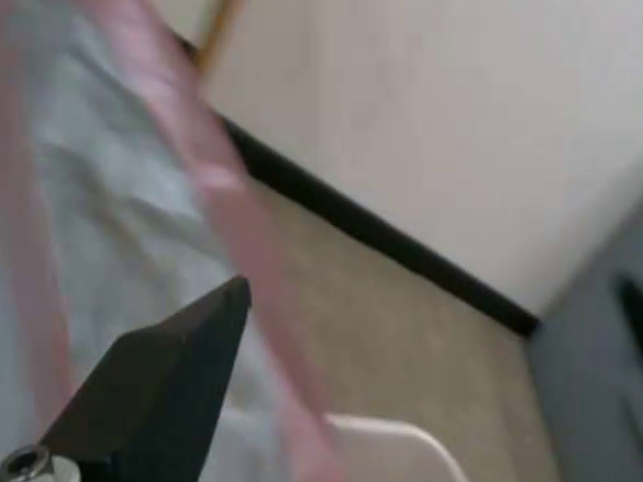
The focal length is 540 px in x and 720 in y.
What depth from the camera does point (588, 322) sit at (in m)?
1.016

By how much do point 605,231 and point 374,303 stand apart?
512 millimetres

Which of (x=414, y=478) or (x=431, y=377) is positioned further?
(x=431, y=377)

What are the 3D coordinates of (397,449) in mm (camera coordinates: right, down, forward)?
(48, 100, 333)

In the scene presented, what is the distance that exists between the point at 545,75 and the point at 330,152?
36.2 cm

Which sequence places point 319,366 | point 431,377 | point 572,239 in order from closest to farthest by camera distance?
point 319,366, point 431,377, point 572,239

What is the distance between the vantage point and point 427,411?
0.841 meters

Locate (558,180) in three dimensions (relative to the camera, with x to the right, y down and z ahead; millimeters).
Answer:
(441, -86, 951)

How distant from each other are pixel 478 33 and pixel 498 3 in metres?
0.042

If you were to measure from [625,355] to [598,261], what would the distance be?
0.181 metres

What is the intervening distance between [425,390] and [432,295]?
0.648ft

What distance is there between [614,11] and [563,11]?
0.288 feet

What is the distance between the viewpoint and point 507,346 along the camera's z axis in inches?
43.50

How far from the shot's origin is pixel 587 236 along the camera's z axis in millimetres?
1031

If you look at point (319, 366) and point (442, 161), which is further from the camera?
point (442, 161)

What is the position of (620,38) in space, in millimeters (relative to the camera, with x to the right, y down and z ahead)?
(477, -245, 811)

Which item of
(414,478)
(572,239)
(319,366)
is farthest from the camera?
(572,239)

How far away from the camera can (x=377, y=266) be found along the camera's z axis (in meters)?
0.970

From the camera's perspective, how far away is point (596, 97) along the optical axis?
0.864m

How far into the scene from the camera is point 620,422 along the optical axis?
88.5cm

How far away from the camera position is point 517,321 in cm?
113.9

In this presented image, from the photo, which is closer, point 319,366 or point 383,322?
point 319,366

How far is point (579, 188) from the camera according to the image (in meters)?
0.964
